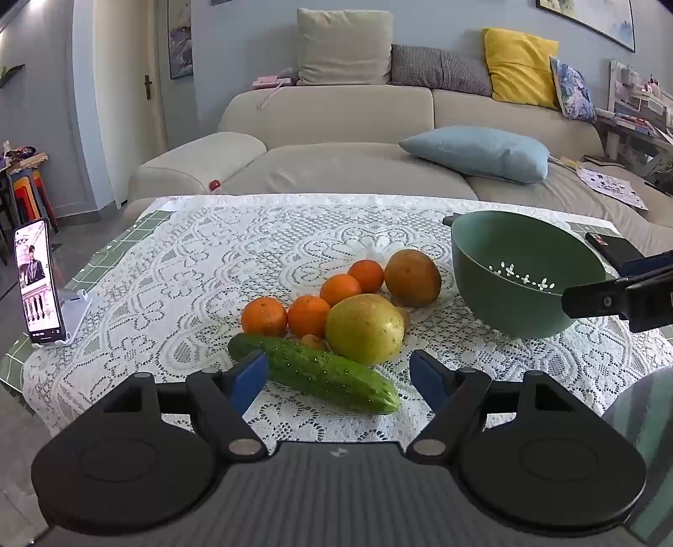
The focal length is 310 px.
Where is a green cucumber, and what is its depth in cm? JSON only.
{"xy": [340, 381], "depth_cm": 23.1}
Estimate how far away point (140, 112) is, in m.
2.12
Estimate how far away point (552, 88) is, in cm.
106.9
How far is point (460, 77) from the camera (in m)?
1.14
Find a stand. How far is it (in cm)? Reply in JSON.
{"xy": [73, 302], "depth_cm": 35.0}
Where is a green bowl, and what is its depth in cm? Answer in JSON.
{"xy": [515, 264], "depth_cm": 39.7}
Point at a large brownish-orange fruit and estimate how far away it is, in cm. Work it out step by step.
Location: (412, 274)
Edges: (384, 278), (441, 278)
Span in pixels = 441 − 384 = 57 px
Physical span ≈ 6.2 cm
Distance from the camera = focal length × physical span ÷ span in pixels = 310 × 6.2 ÷ 57 = 33.7 cm
